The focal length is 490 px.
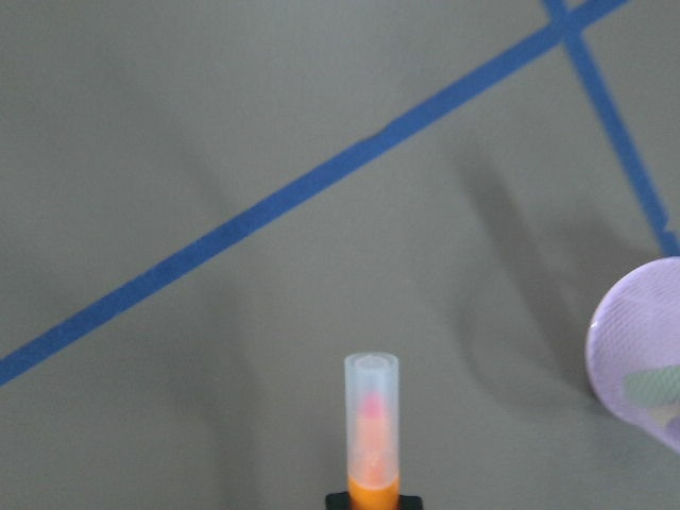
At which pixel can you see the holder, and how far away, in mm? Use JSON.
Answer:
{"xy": [639, 361], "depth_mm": 214}

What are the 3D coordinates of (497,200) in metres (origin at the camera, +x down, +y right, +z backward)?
(-0.026, 0.073, -0.227)

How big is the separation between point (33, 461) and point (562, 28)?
12.20 inches

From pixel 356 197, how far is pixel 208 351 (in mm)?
97

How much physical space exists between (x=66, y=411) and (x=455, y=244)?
0.193m

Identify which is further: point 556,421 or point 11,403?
point 556,421

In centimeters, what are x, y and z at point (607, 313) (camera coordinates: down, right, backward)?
(2.7, 12.5, -23.1)

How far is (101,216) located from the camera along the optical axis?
0.215 m

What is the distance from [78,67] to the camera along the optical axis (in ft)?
0.679

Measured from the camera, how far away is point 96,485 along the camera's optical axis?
8.94 inches

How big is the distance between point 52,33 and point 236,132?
0.279ft

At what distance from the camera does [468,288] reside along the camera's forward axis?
23.1 centimetres

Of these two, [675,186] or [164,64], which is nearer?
[164,64]

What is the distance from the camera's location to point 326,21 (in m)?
0.212

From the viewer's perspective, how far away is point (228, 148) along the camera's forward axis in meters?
0.216

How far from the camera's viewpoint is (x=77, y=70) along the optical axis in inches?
8.16

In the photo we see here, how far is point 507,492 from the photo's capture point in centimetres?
24.3

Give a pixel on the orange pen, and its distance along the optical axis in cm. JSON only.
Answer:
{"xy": [372, 426], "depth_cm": 14.8}
